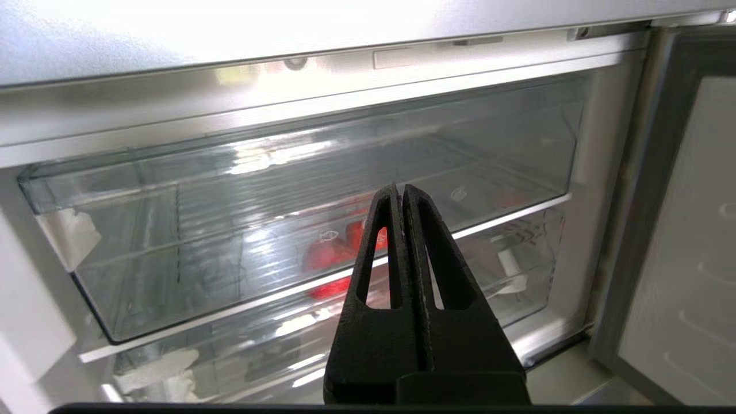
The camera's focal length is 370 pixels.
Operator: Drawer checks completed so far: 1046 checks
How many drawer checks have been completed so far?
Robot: 1046 checks
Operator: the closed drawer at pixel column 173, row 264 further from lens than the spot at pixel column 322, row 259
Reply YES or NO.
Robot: NO
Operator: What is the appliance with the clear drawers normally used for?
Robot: It is used to keep food cold or frozen.
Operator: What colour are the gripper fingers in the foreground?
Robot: Black
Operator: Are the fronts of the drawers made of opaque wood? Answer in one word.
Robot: No
